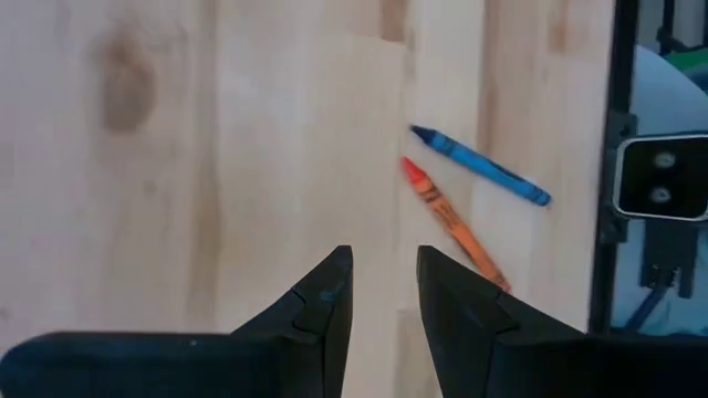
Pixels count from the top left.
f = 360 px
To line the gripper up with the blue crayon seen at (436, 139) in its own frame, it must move 0.025 meters up.
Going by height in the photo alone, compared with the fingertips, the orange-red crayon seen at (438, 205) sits higher.
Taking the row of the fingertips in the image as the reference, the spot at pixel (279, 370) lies below it.
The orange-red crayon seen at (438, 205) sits 0.072 meters from the gripper's fingertips.
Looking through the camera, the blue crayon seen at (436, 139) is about 0.169 meters away.
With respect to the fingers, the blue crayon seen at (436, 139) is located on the right.
